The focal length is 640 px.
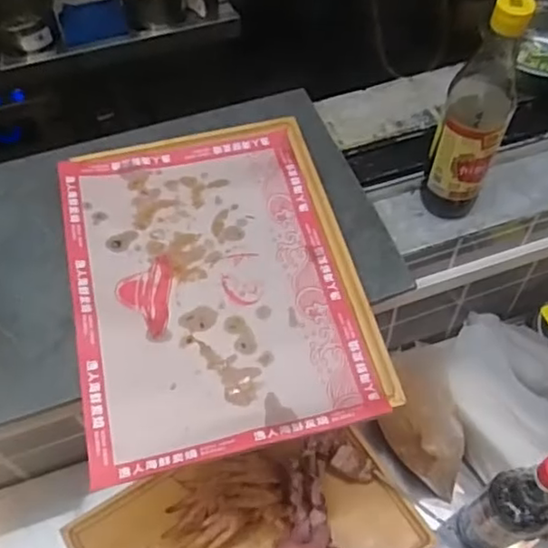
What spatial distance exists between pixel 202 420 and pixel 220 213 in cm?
23.1

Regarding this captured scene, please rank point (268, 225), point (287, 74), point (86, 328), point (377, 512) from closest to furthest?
point (86, 328)
point (268, 225)
point (377, 512)
point (287, 74)

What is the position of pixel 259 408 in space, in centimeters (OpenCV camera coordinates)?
(-1.3, 11.7, 54.9)

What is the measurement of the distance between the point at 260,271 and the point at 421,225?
196 mm

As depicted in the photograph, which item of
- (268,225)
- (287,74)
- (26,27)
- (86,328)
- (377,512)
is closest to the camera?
(86,328)

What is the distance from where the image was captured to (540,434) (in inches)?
26.38

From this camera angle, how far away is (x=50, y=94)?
1.625 metres

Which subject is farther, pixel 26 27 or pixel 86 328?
pixel 26 27

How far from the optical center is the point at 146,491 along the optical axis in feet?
2.410

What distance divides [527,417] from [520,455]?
0.145 feet

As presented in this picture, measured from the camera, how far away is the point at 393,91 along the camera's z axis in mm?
836

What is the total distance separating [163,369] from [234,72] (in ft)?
6.049

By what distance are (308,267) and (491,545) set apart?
1.231ft

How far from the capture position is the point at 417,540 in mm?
717

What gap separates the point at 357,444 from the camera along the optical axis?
2.548ft

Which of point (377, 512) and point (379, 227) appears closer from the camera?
point (379, 227)

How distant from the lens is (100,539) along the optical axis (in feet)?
2.359

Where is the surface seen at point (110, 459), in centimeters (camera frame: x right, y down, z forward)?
(-13.3, 15.1, 51.5)

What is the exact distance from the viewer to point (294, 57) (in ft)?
7.282

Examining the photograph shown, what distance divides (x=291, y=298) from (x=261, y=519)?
267 mm

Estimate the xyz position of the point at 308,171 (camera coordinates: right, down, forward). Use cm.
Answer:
(3.8, -11.1, 70.1)

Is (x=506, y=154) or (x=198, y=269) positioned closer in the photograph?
(x=198, y=269)

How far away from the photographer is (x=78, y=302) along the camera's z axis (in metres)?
0.593
